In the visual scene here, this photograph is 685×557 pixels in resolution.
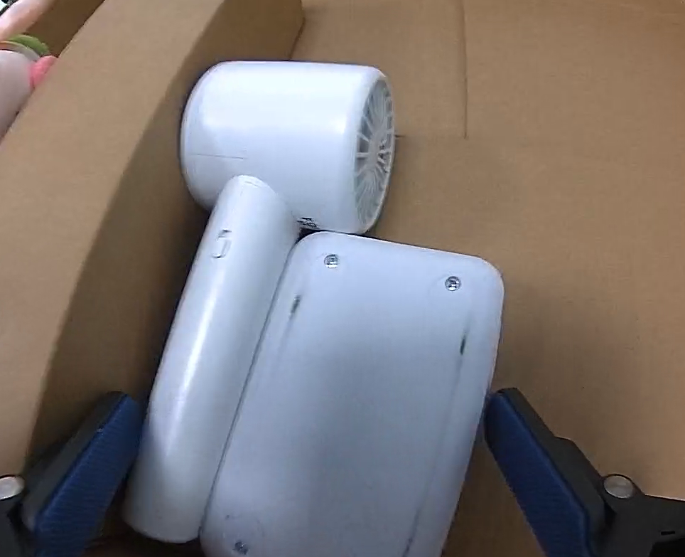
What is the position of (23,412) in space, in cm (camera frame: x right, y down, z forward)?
(-7.4, 3.2, 7.9)

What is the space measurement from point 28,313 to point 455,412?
0.356ft

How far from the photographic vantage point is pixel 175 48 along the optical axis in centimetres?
12.3

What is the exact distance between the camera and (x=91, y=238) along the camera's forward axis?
9.6 centimetres

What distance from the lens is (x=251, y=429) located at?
0.344ft

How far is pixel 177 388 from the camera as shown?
0.102 m

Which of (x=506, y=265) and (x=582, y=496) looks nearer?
(x=582, y=496)

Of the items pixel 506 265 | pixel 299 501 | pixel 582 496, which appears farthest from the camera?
pixel 506 265

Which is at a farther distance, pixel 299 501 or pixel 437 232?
pixel 437 232

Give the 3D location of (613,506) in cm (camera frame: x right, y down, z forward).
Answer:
(5.2, 4.3, 6.3)

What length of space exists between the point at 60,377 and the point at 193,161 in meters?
0.074

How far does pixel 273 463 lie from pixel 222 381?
24mm

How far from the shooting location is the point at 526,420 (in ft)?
0.304

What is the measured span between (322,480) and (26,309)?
8.5 centimetres

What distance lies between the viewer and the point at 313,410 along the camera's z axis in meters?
0.104

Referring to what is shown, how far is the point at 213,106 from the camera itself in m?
0.120

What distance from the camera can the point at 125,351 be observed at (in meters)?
0.111

